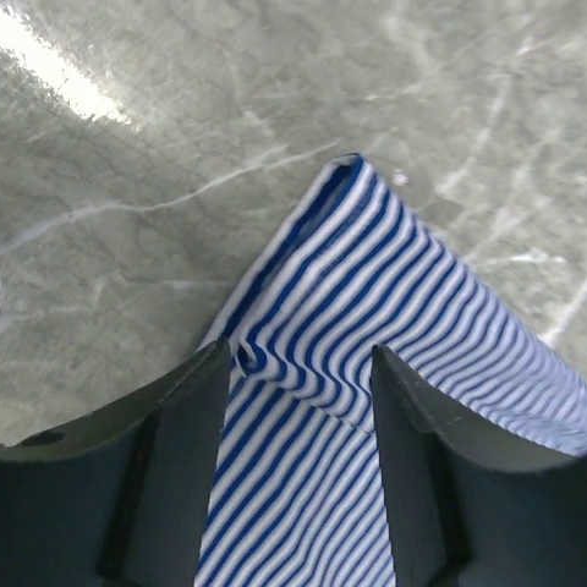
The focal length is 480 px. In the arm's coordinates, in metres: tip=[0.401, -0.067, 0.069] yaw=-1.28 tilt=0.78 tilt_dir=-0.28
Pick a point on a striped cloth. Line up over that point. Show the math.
Striped cloth: pixel (354, 275)
Spot straight below the gripper: (248, 315)
Gap right in the image ≈ 0.045 m
Gap up in the image ≈ 0.012 m
Image right, in the arm's axes = (cos(yaw), sin(yaw)) = (cos(-1.28), sin(-1.28)) = (0.287, -0.958)
Image up, in the arm's axes = (-sin(yaw), cos(yaw)) = (0.958, 0.287)
Move = gap right × image right + gap up × image up = 0.045 × (0.287, -0.958) + 0.012 × (0.958, 0.287) = (0.024, -0.040) m
New position = tip + move = (0.401, -0.067) + (0.024, -0.040) = (0.425, -0.107) m
Length of the move = √(0.024² + (-0.040)²) = 0.047 m
Lined up to begin with (within 0.02 m)? 0.047 ≥ 0.02, so no
